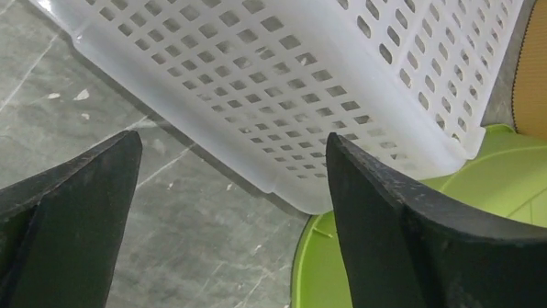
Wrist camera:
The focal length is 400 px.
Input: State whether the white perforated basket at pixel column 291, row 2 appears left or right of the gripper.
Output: right
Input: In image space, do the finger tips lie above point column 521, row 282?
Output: yes
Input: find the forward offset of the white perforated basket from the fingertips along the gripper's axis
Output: 29 mm
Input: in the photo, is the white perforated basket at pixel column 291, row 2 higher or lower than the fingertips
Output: higher
